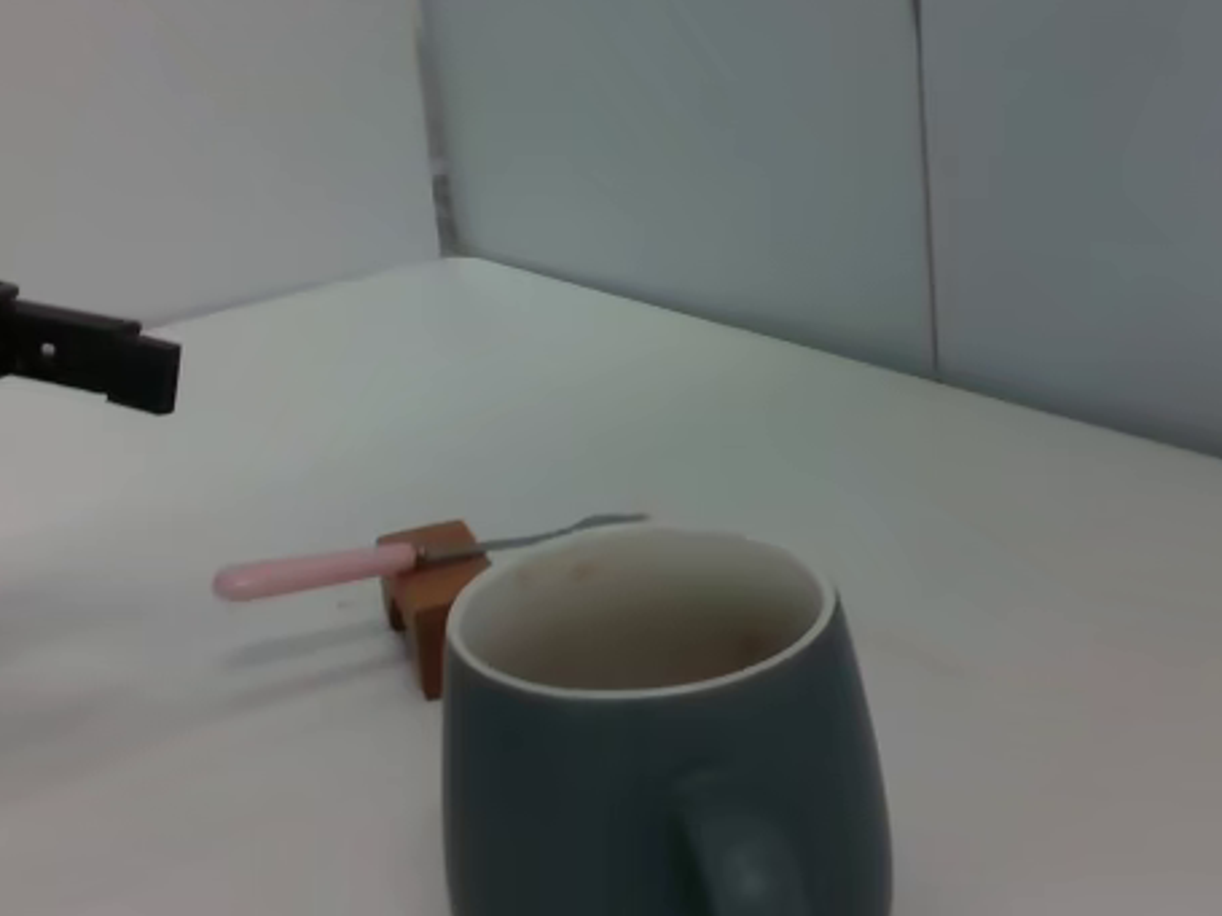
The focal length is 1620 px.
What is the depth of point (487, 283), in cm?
96.4
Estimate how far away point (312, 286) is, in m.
0.990
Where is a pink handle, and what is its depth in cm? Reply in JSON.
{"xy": [245, 581], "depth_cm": 48.4}
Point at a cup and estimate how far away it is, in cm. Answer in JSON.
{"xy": [664, 748], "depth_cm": 28.0}
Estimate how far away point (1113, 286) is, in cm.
62.8
